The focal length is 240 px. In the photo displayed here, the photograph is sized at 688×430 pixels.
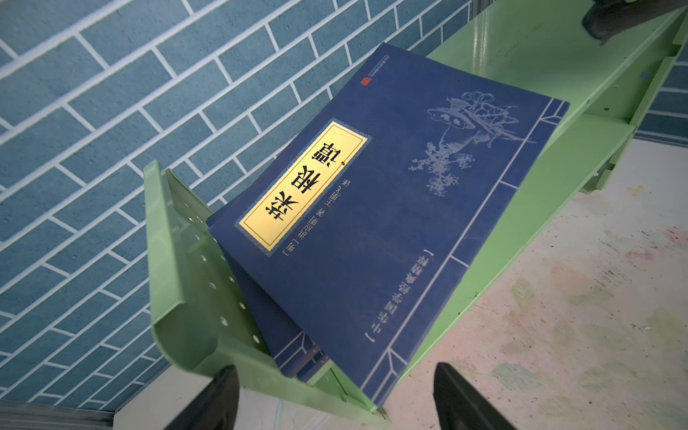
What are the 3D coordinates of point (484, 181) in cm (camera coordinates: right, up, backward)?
(8.3, 2.8, -13.3)

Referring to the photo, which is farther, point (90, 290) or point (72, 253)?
point (90, 290)

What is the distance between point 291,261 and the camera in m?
0.136

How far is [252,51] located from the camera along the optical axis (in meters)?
0.371

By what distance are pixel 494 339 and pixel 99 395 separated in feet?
2.505

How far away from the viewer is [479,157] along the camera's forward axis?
141 millimetres

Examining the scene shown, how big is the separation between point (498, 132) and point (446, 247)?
80 millimetres

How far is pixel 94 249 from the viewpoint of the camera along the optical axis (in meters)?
0.380

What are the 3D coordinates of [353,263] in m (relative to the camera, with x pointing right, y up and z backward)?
(0.010, -0.014, -0.128)

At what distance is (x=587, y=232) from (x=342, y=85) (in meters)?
0.486

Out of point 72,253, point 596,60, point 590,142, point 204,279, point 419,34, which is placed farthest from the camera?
point 419,34

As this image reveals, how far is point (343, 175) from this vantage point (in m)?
0.157

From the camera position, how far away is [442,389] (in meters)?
0.084

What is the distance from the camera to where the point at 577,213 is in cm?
41.2

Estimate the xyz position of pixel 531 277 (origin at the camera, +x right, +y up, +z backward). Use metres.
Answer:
(0.311, -0.063, -0.380)

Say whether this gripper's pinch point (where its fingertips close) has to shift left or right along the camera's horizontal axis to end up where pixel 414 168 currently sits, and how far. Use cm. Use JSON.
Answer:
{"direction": "right", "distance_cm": 4.9}

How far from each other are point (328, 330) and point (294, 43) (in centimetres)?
44.6

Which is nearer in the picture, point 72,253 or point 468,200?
point 468,200

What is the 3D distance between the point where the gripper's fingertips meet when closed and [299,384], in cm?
5.1

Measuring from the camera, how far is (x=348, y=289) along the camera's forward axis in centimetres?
12.2

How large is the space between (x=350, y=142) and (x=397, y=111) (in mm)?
39

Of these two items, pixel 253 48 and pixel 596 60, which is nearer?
pixel 596 60

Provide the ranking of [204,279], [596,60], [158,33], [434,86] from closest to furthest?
[204,279]
[434,86]
[596,60]
[158,33]

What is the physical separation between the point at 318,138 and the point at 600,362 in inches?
16.65

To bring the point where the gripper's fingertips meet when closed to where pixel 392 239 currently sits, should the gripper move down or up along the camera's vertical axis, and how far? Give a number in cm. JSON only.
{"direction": "up", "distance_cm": 4.8}

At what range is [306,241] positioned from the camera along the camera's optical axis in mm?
140

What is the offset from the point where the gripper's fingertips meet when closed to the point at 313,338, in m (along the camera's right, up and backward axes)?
(-0.009, 0.005, -0.020)
